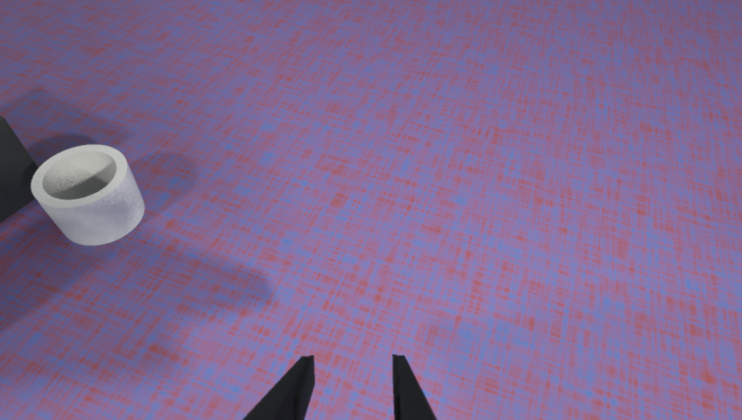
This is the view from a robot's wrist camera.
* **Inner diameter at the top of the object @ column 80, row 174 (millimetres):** 31
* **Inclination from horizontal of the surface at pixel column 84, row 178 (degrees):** 88
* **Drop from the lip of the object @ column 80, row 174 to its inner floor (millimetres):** 26
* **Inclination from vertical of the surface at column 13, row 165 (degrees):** 0
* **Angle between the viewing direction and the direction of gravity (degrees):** 40
